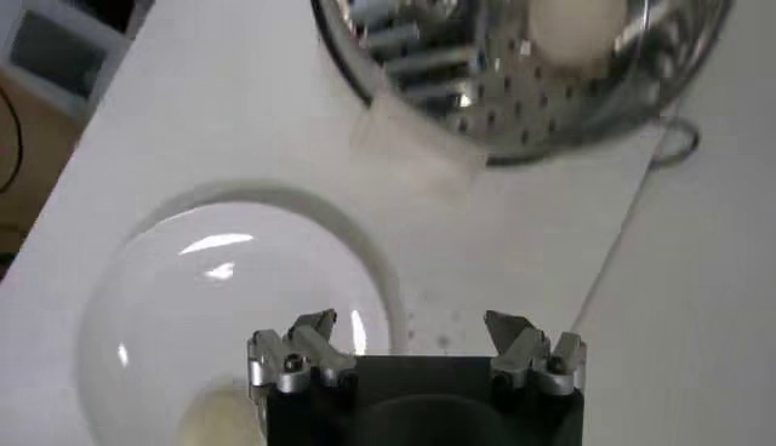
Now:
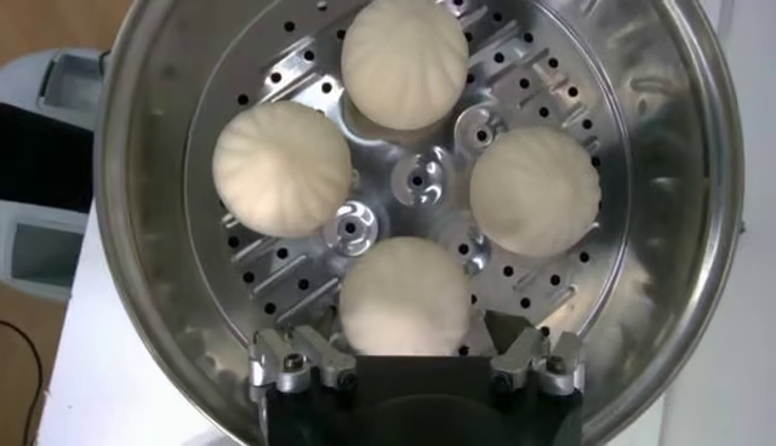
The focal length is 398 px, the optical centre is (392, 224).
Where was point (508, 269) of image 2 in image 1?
[538, 71]
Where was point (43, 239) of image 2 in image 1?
[51, 35]
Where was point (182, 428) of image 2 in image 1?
[207, 175]
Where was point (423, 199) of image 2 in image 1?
out of view
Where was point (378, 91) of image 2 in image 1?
out of view
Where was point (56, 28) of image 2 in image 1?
out of view
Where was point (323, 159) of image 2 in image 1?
out of view
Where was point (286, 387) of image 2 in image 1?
on the gripper
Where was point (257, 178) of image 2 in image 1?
out of view
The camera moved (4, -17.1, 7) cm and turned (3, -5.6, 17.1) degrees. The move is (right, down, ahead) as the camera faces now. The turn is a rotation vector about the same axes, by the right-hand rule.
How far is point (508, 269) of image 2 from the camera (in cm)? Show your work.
Same point in image 1: (538, 71)
Lens distortion: small
Corrected for the turn = (538, 71) rotated by (-3, 5.6, -17.1) degrees = (529, 47)
Shift in y = 47 - 269 = -222 px
Pixels from centre = 47 - 224 = -177 px
Depth = (focal length · move down - pixels from centre · move ahead) / shift = (398 · (-17.1) - (-177) · 7) / (-222) = (-6805.8 - (-1239)) / (-222) = -5566.8 / (-222) = 25.1 cm
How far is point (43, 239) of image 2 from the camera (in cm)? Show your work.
Same point in image 1: (51, 35)
Lens distortion: small
Corrected for the turn = (51, 35) rotated by (-3, 5.6, -17.1) degrees = (85, 165)
Shift in y = 165 - 239 = -74 px
Pixels from centre = 165 - 224 = -59 px
Depth = (focal length · move down - pixels from centre · move ahead) / shift = (398 · (-17.1) - (-59) · 7) / (-74) = (-6805.8 - (-413)) / (-74) = -6392.8 / (-74) = 86.4 cm
